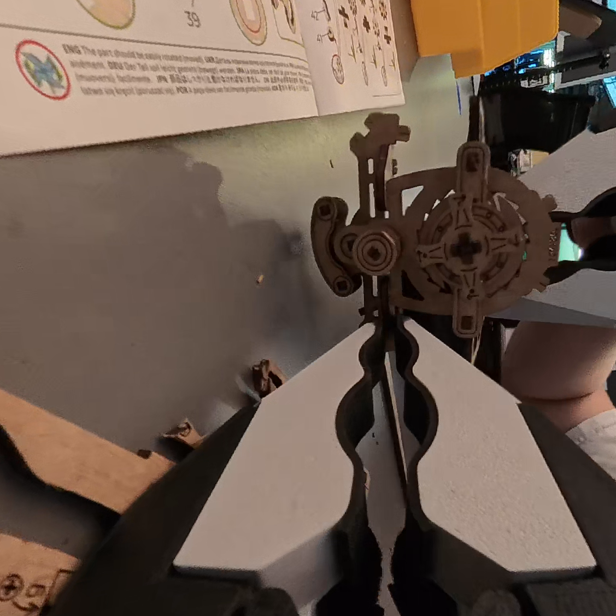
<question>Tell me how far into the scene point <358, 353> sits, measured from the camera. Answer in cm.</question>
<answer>11.3 cm</answer>
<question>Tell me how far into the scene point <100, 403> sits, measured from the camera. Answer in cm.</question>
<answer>8.3 cm</answer>
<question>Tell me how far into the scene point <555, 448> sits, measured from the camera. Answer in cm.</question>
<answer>7.4 cm</answer>
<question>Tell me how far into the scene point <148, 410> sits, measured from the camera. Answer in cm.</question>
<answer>9.2 cm</answer>
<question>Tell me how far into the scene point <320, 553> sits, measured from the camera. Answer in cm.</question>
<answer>6.5 cm</answer>
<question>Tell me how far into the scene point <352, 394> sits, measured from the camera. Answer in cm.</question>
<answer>9.8 cm</answer>
